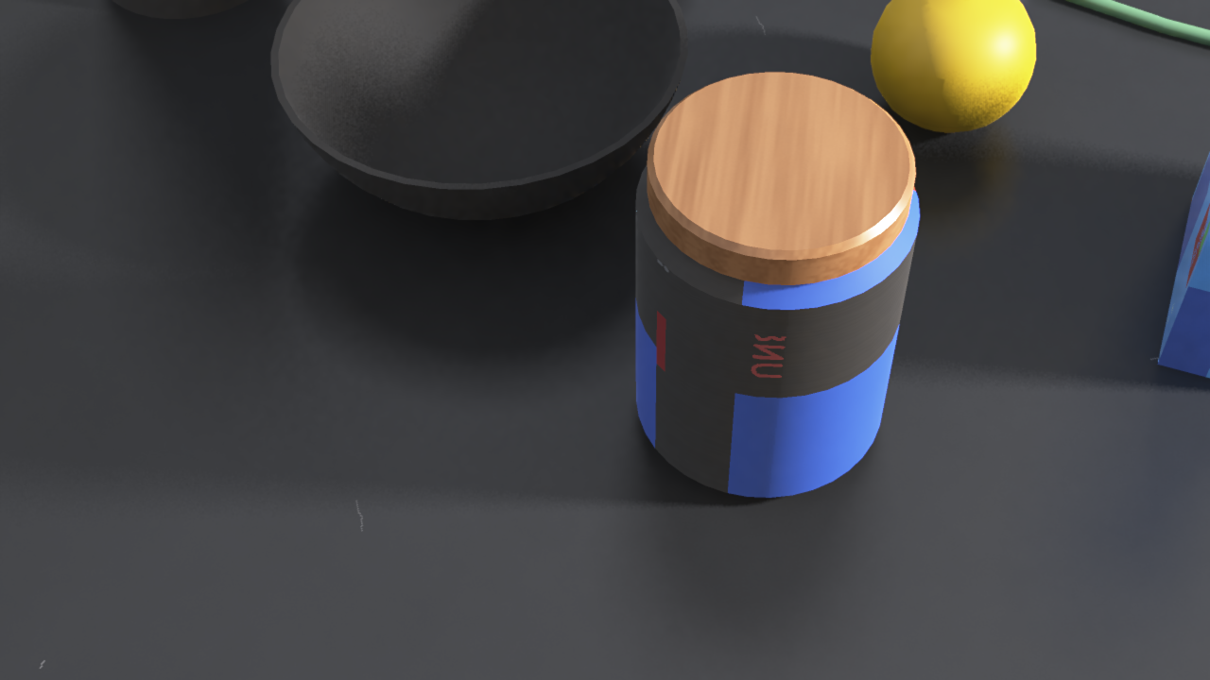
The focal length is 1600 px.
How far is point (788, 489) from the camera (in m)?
0.551
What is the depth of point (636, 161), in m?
0.669
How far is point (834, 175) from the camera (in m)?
0.484
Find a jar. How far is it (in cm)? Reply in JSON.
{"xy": [770, 280], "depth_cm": 47.3}
